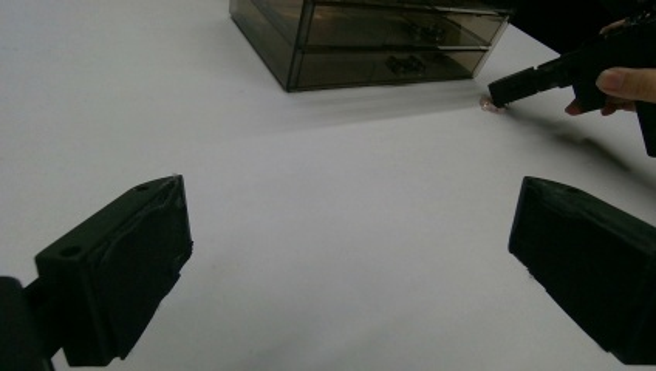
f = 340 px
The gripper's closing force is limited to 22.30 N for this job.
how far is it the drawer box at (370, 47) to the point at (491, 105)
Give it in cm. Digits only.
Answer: 15.0
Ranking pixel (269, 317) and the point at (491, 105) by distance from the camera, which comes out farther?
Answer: point at (491, 105)
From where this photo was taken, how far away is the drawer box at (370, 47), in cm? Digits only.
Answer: 26.3
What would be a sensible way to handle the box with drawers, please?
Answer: Gently, keeping it level
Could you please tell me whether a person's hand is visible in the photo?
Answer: Yes, part of a hand is visible on the right side.
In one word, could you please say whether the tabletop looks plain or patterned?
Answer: Plain
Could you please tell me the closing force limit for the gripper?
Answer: The closing force limit is 22.30 N.
